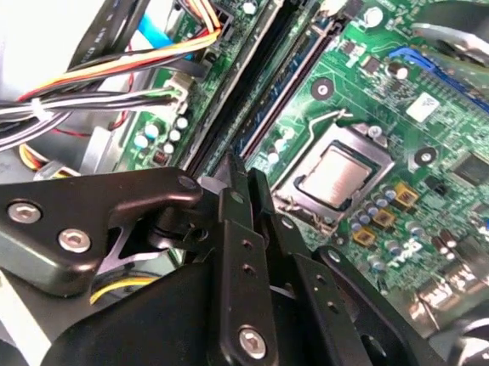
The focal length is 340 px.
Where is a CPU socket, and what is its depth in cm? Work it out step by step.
Location: (327, 182)
Endpoints: (301, 211), (366, 136)
Apparent size = √((366 - 301)² + (211 - 136)²) = 99 px
Actual size ≈ 5.9 cm
Depth = focal length × actual size / apparent size = 340 × 5.9 / 99 = 20.3 cm
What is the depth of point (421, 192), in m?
0.208
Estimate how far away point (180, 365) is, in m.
0.062
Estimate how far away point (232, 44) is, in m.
0.168
